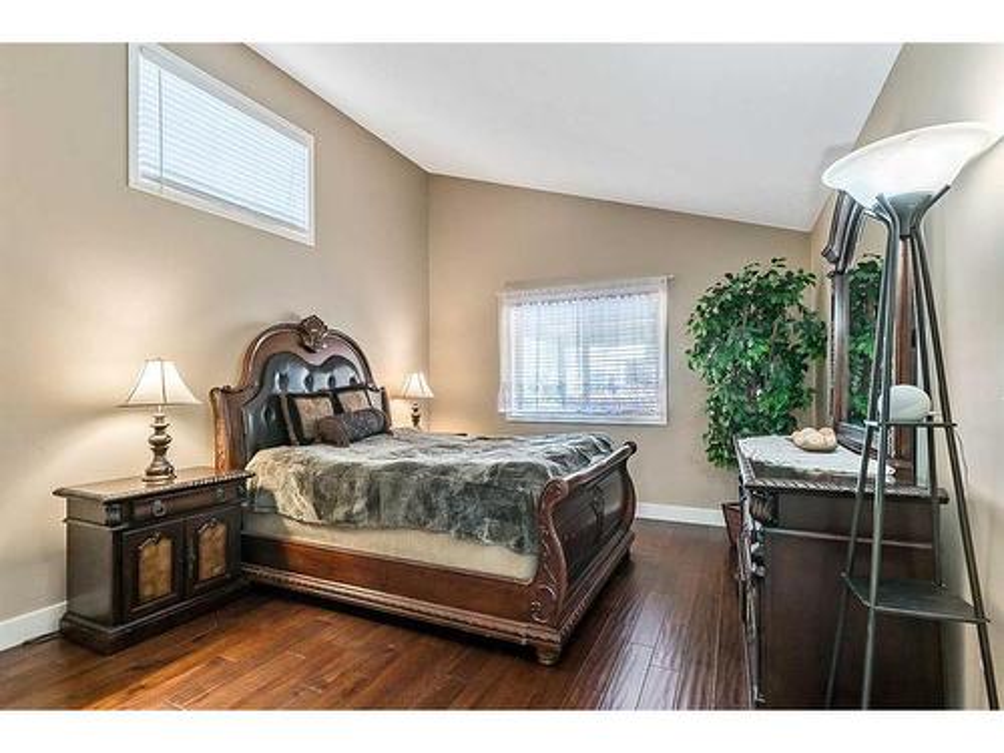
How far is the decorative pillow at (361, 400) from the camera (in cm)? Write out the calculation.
Endpoints: (335, 399), (382, 397)
Real size ≈ 38.3 cm
Size in the image = √((382 - 335)² + (399 - 397)²) = 47 px
Focal length ≈ 510 px
Depth = focal length · real size / size in the image = 510 · 38.3 / 47 = 415.6 cm
